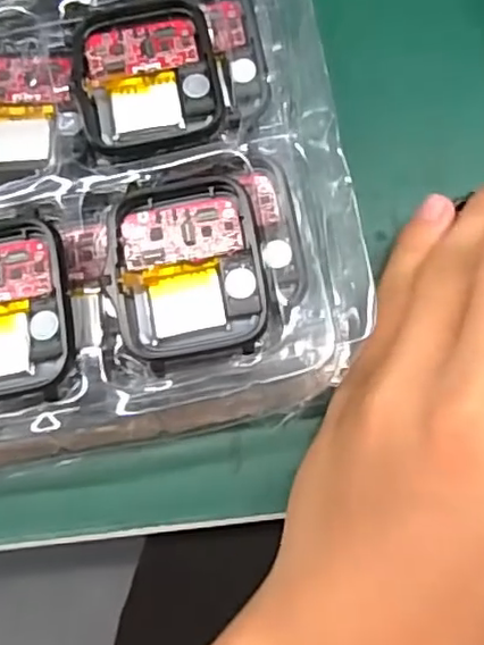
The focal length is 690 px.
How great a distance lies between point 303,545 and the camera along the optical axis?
0.199m

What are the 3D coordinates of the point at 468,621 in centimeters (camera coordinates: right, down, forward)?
(5.2, 6.7, 16.8)

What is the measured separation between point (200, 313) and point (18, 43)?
0.319 feet

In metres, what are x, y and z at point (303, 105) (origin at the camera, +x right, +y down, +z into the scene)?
(0.017, -0.061, 0.188)

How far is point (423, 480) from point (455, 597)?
26 millimetres

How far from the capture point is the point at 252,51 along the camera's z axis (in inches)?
7.42

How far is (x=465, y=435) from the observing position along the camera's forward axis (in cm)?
16.7

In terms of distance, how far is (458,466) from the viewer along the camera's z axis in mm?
167

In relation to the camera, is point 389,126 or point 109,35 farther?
point 389,126

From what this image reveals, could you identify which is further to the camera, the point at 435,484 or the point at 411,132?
the point at 411,132

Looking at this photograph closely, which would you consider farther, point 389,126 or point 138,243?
point 389,126

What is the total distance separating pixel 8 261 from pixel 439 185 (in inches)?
5.90

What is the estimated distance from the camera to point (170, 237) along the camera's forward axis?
17.5cm

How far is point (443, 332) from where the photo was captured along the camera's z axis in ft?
0.606

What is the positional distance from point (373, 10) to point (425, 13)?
0.067 feet

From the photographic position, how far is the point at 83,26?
18.1 cm

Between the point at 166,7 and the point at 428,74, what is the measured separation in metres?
0.111

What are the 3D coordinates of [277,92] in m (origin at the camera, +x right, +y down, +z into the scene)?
(0.010, -0.065, 0.187)

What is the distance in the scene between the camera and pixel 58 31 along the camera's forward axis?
18.2cm

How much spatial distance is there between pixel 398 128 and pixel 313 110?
0.228 ft

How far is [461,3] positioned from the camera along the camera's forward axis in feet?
0.812
